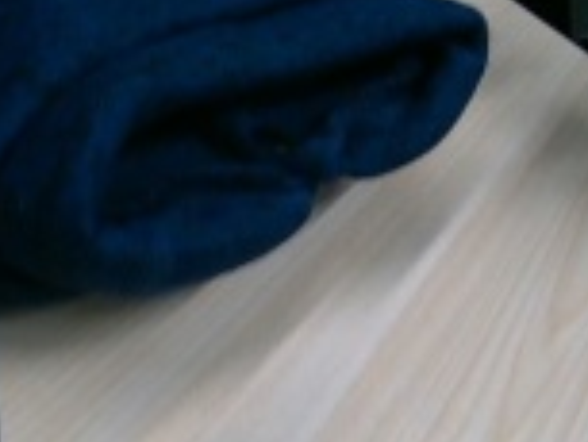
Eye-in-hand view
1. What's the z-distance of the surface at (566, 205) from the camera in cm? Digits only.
30.3
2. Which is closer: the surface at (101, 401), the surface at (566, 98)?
surface at (101, 401)
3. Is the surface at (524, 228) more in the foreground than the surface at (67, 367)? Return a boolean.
false
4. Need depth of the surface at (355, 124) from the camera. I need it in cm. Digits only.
21.1
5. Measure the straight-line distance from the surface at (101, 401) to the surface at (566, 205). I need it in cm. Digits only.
19.6
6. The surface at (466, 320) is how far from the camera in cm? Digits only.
23.6
